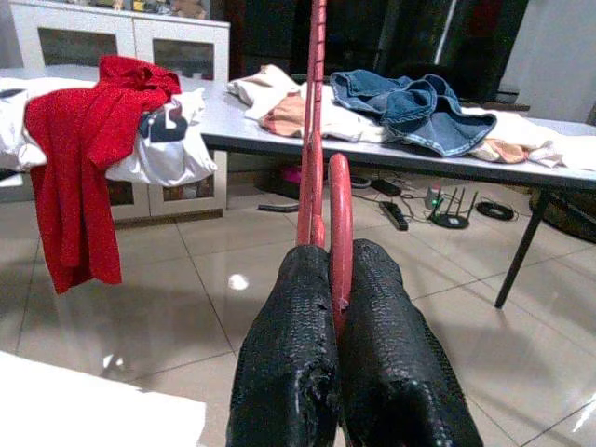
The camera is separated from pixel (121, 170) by 59 cm.
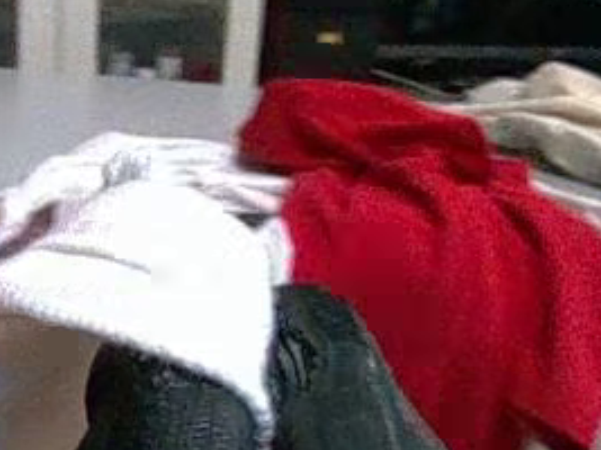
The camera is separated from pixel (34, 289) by 7 cm.
